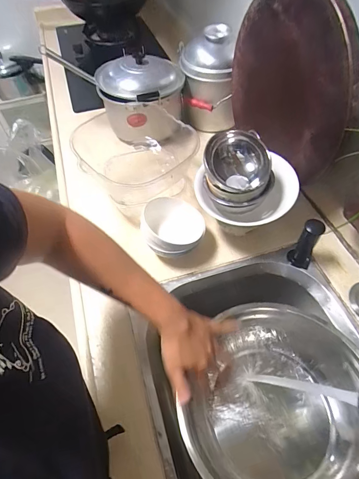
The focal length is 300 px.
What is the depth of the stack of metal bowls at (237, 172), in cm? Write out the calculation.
Edge pixels: (236, 129), (236, 205)
Real span ≈ 14.4 cm
Apparent span = 205 − 129 = 76 px
Distance from the camera = focal length × real span ÷ apparent span = 300 × 14.4 ÷ 76 = 56.8 cm
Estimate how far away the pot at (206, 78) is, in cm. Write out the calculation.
Edge pixels: (211, 24), (210, 133)
Real span ≈ 32.0 cm
Apparent span = √((211 − 210)² + (133 − 24)²) = 109 px
Distance from the camera = focal length × real span ÷ apparent span = 300 × 32.0 ÷ 109 = 88.1 cm
